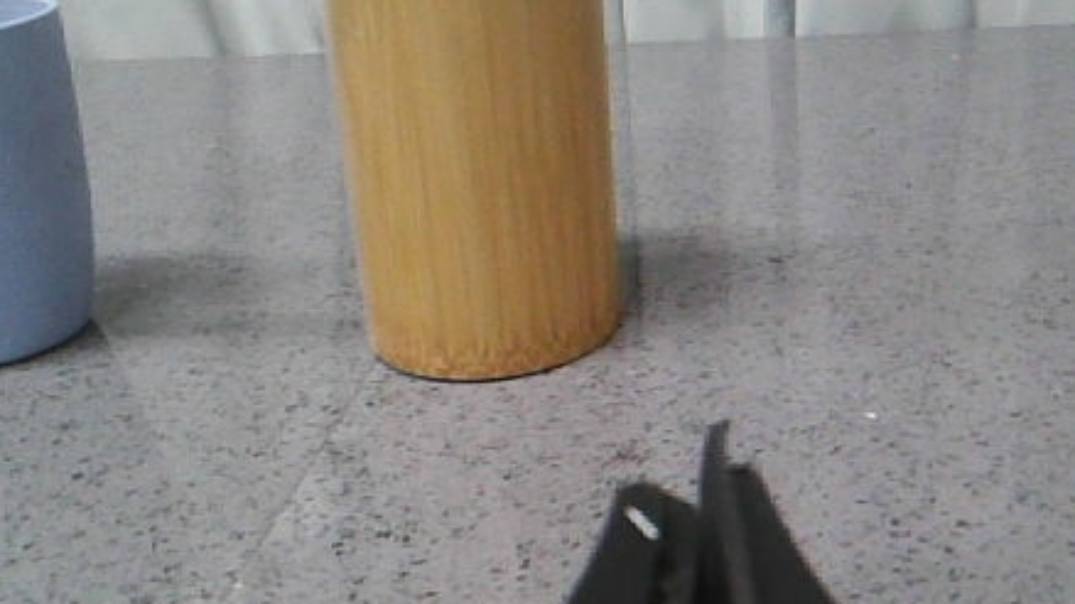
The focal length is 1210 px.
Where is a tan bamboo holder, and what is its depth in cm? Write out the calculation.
Pixel: (467, 45)
Edges: (346, 152), (609, 123)
Size in the image = √((609 - 346)² + (152 - 123)²) = 265 px
Real size ≈ 7.6 cm
Depth = focal length · real size / size in the image = 1210 · 7.6 / 265 = 34.7 cm
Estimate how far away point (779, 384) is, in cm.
34.8
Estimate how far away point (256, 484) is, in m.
0.314
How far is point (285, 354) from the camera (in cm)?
38.3
